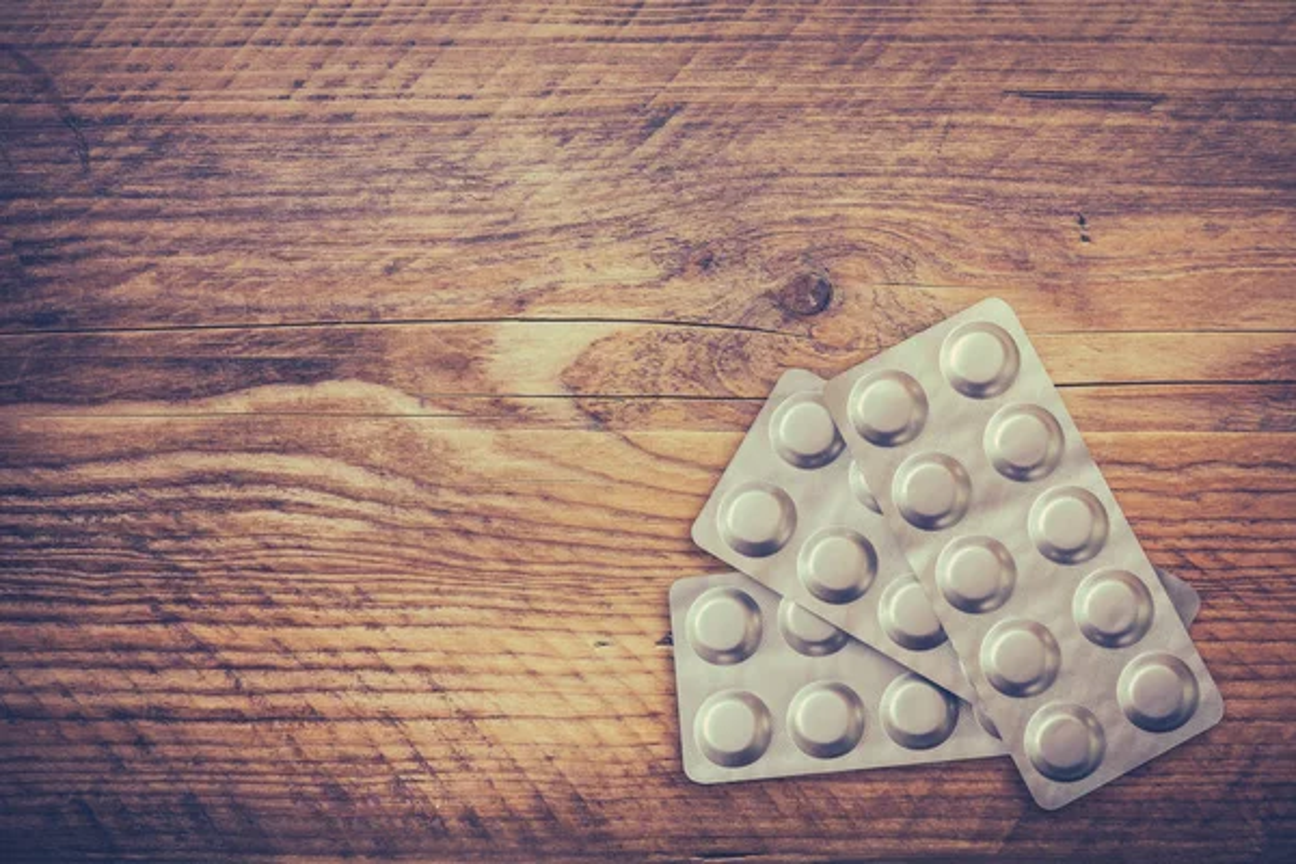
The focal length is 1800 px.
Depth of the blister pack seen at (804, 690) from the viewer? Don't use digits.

thirty-five centimetres

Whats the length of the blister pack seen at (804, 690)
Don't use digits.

ten centimetres

